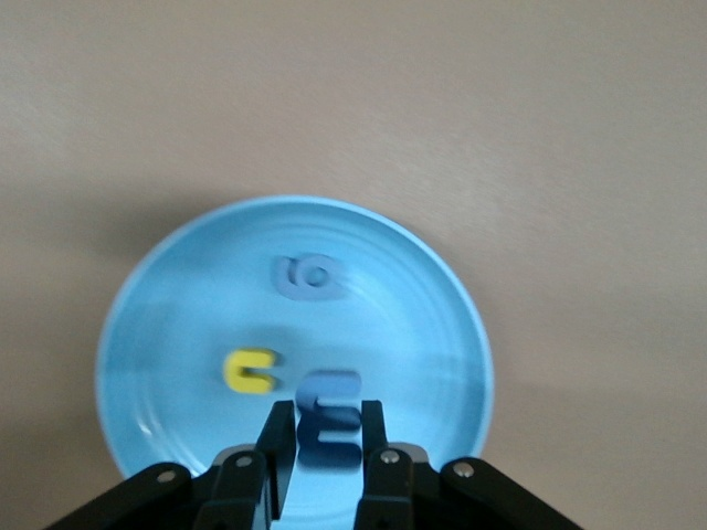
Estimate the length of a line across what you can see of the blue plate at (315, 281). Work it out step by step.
Physical size ≈ 18.5 cm
Edge pixels: (102, 338), (483, 328)
Size in the image = √((483 − 102)² + (338 − 328)²) = 381 px
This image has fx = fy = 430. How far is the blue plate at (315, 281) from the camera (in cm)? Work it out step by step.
Depth = focal length × physical size ÷ size in the image = 430 × 18.5 ÷ 381 = 20.9 cm
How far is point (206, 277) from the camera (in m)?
0.219
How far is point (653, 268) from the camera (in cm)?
23.5
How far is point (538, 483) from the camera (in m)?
0.249
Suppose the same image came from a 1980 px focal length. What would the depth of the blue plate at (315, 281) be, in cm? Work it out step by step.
Depth = focal length × physical size ÷ size in the image = 1980 × 18.5 ÷ 381 = 96.1 cm
